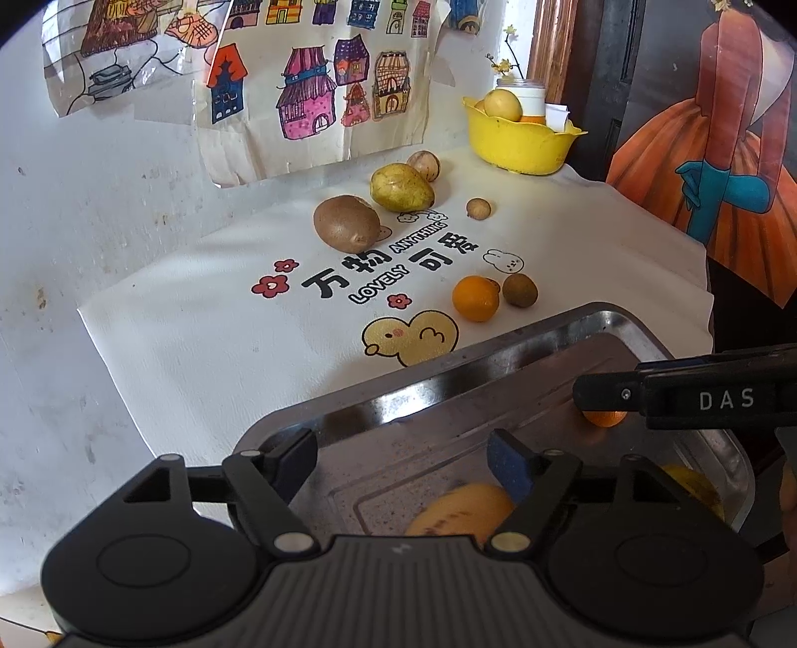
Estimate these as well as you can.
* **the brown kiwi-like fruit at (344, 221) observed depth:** 30 cm
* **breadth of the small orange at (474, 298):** 4 cm
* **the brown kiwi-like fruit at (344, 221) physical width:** 5 cm
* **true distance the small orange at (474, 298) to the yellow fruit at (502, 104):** 37 cm
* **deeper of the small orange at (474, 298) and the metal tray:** the small orange
